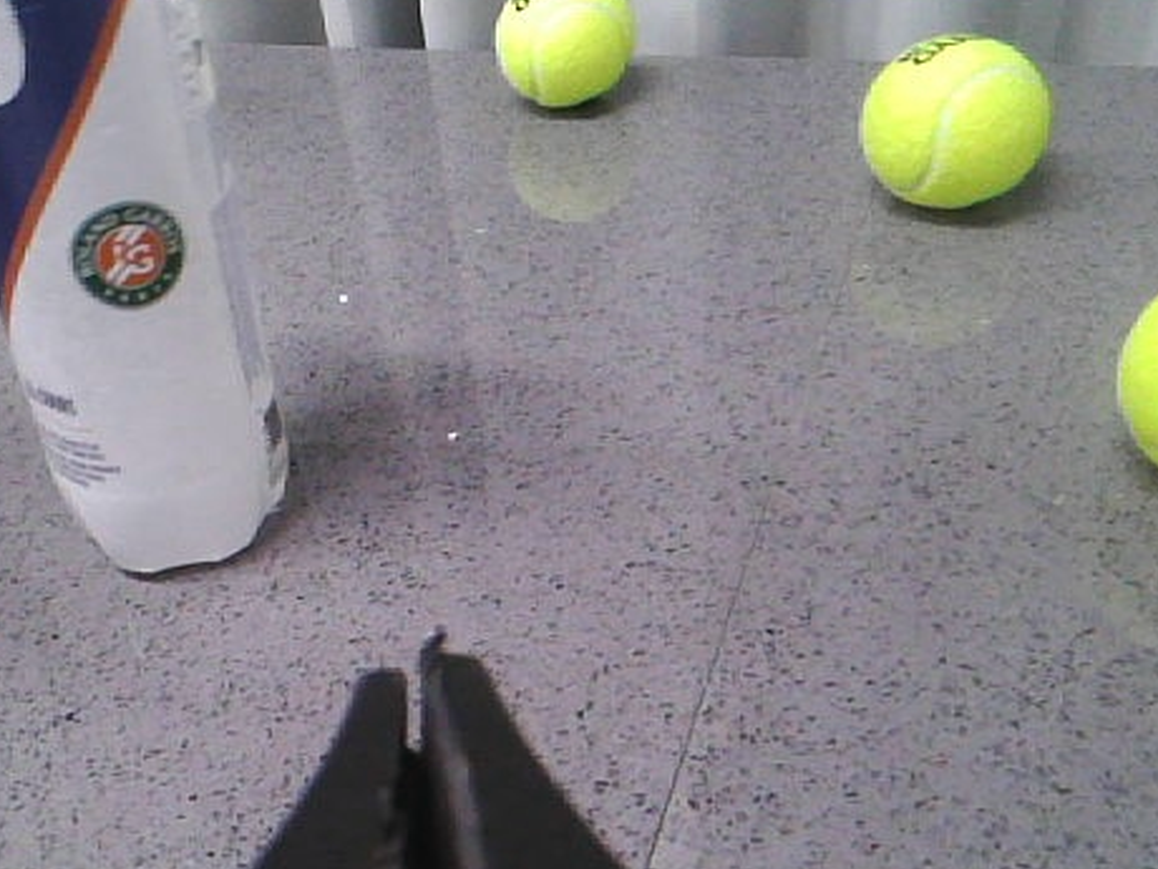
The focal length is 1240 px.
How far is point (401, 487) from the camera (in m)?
0.406
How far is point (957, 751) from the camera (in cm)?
29.9
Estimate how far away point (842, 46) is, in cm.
65.6
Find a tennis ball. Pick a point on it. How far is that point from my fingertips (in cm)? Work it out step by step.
Where the fingertips would meet: at (431, 757), depth ≈ 11.7 cm
Tennis ball: at (957, 112), depth ≈ 45.7 cm
Forward = object depth - fingertip depth = 45.7 - 11.7 = 34.0 cm
Right of the fingertips ≈ 20.1 cm
Down from the fingertips ≈ -14.3 cm
Distance = √(forward² + right² + down²) = √(34.0² + 20.1² + (-14.3)²) = 42.0 cm
